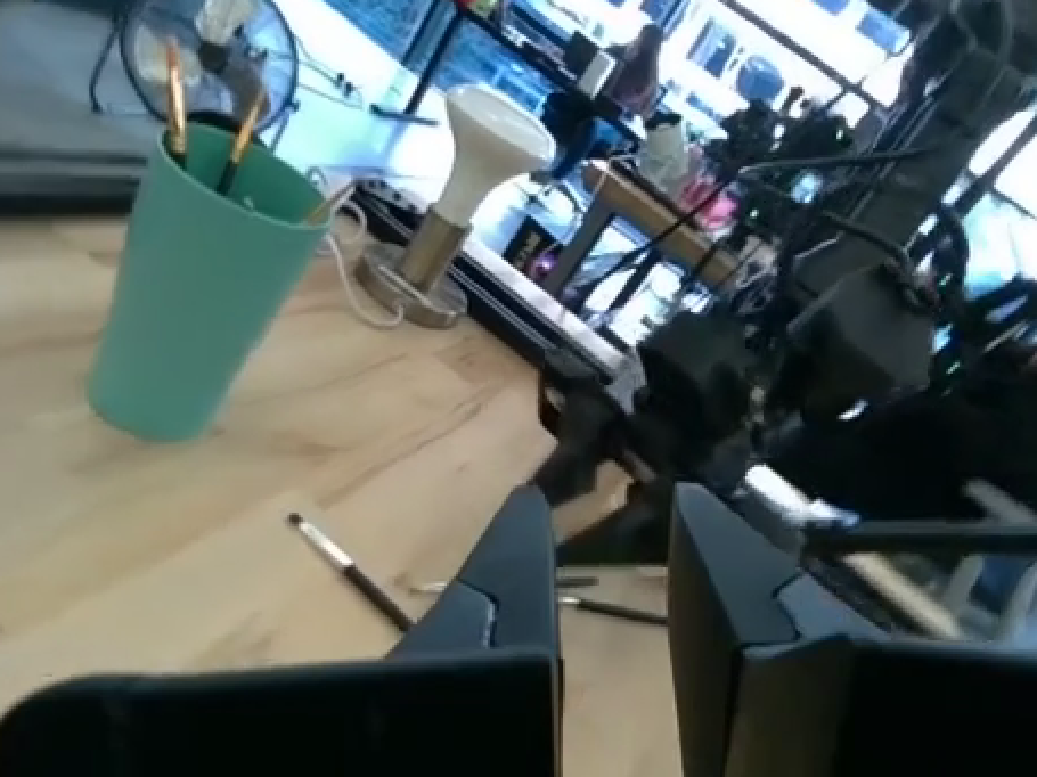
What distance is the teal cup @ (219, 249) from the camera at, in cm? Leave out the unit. 29.3
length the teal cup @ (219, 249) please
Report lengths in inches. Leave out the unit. 5.7
